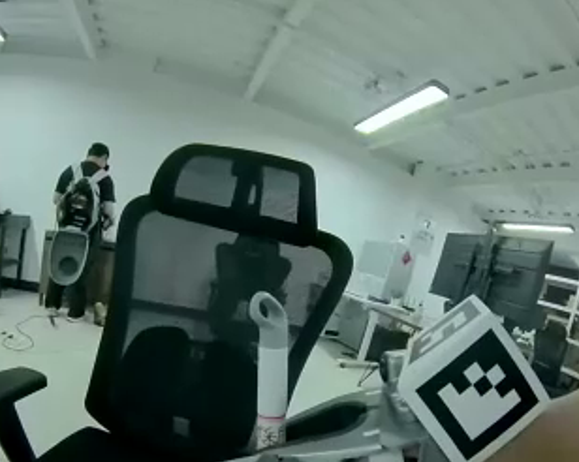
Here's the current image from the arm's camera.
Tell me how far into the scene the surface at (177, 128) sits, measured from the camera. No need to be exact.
10 feet

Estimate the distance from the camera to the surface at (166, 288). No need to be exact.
2 feet

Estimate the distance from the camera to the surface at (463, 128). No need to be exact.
10 feet

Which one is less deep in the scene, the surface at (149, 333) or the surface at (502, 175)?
the surface at (149, 333)

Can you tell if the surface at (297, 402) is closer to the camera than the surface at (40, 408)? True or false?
false

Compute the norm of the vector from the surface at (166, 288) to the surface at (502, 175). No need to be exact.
14 feet

